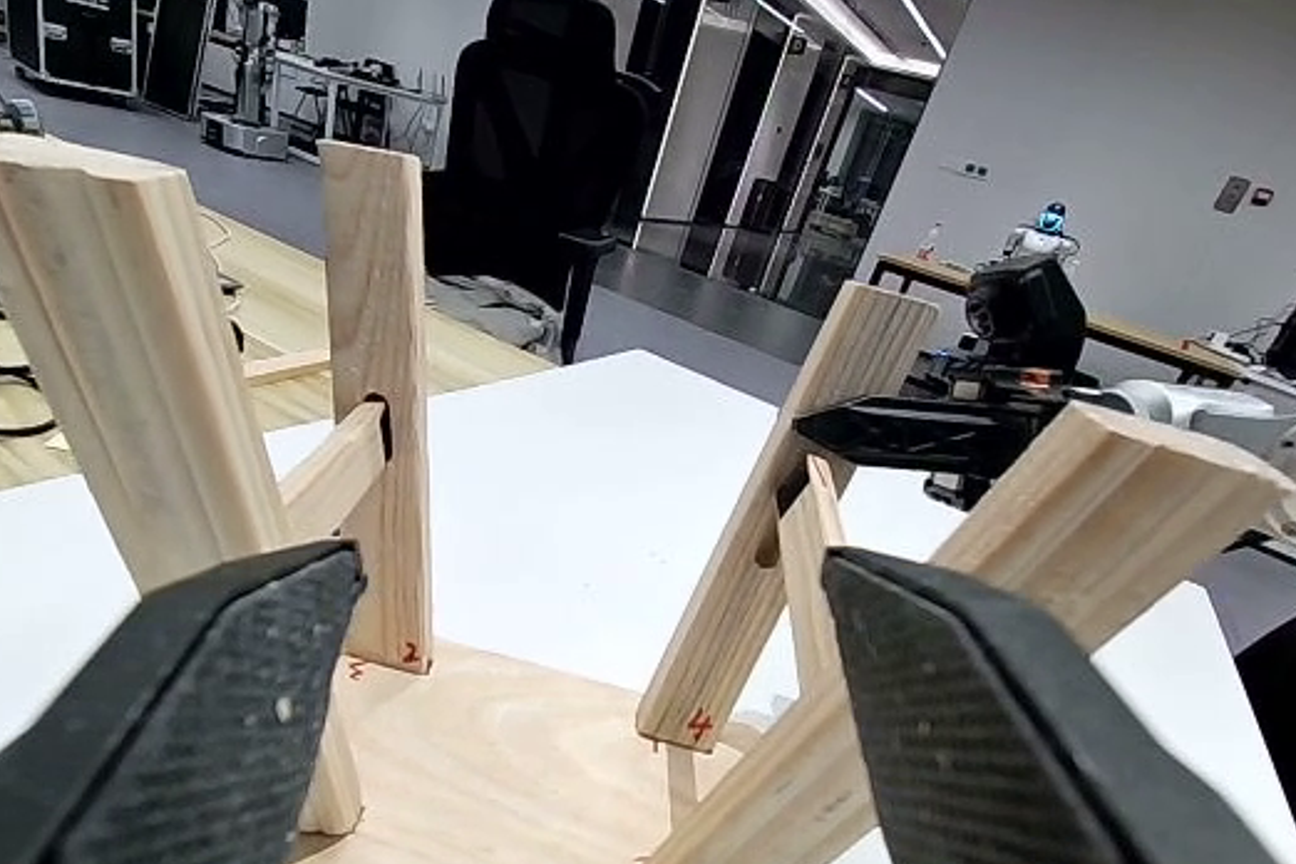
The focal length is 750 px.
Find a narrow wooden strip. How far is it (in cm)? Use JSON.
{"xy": [326, 487], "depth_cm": 19.4}
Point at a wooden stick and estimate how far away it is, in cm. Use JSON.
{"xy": [368, 187], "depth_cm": 20.3}
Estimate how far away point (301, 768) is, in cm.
8.2
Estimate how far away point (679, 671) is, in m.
0.30
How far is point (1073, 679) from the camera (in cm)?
6.2
